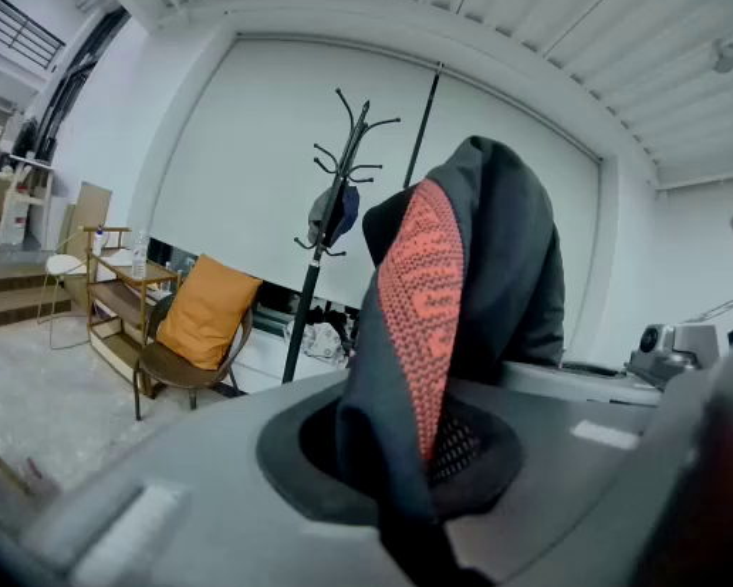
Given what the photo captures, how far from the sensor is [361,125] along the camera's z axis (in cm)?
75.8

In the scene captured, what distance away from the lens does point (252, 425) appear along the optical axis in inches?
2.49

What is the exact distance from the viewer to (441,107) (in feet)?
3.534

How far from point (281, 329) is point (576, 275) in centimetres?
230.0

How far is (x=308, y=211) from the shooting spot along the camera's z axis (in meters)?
1.192

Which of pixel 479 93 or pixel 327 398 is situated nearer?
pixel 327 398

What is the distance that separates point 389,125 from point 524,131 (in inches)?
42.78

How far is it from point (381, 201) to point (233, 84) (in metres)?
1.479

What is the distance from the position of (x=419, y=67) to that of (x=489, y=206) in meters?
1.854

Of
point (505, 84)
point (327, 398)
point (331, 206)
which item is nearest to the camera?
point (327, 398)

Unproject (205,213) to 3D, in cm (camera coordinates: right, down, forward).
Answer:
(-107.5, -48.9, 118.0)

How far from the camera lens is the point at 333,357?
1289 millimetres

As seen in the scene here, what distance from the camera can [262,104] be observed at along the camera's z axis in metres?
1.057

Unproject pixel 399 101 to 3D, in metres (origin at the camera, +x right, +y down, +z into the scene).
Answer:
(0.204, -1.261, 1.071)

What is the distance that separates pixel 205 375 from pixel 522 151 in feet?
7.731

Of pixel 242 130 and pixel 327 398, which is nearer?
pixel 327 398

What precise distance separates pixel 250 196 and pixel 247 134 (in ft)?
1.486

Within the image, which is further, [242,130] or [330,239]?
[242,130]

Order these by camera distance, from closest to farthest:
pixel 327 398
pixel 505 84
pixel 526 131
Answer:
pixel 327 398 < pixel 505 84 < pixel 526 131

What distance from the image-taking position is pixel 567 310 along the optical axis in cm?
133.0

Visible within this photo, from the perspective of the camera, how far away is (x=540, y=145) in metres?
1.121

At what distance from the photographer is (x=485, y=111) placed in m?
1.078

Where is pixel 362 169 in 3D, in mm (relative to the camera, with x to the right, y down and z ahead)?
(-30, -738, 1153)
